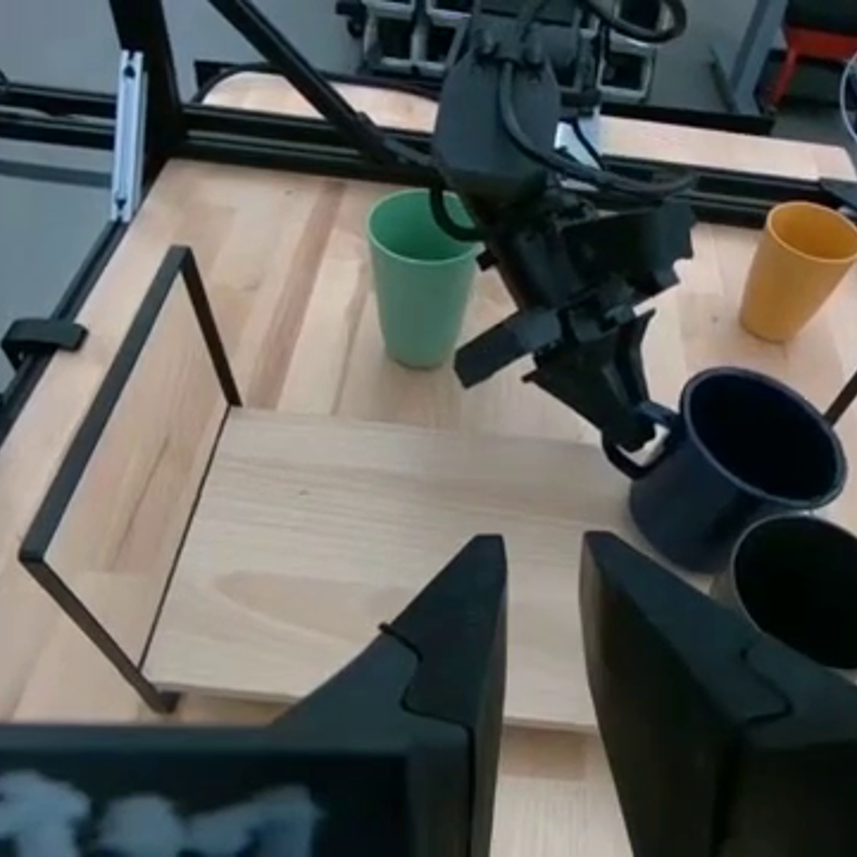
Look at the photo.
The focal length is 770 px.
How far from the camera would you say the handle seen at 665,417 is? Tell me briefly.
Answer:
Its depth is about 448 mm.
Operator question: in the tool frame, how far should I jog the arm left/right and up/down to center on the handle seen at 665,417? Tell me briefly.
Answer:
It's 105 mm right and 94 mm down.
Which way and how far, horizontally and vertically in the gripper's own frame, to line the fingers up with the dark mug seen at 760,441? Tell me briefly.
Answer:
You'd move 171 mm right and 116 mm down.
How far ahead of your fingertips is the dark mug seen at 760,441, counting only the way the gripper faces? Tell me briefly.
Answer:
About 346 mm.
